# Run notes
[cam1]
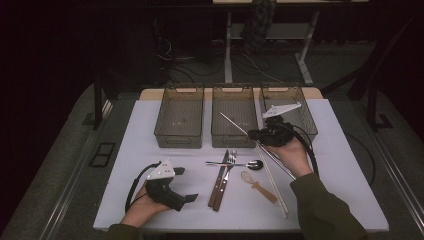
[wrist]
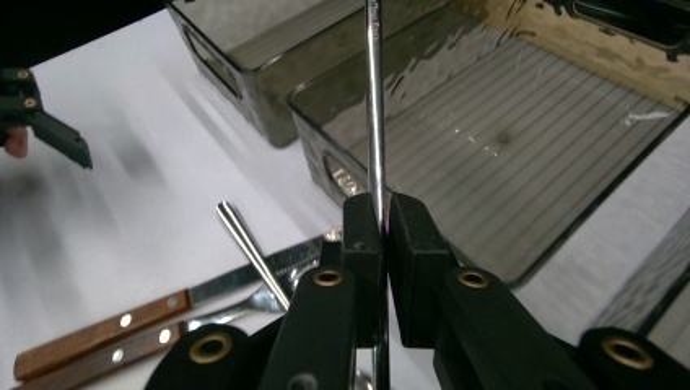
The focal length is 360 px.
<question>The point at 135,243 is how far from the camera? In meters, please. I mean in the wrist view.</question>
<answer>0.249 m</answer>
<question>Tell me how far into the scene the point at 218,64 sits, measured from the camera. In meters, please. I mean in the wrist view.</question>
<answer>0.272 m</answer>
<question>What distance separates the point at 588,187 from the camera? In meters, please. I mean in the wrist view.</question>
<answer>0.236 m</answer>
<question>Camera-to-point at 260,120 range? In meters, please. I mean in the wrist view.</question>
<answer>0.263 m</answer>
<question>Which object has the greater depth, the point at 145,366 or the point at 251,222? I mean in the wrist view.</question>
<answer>the point at 251,222</answer>
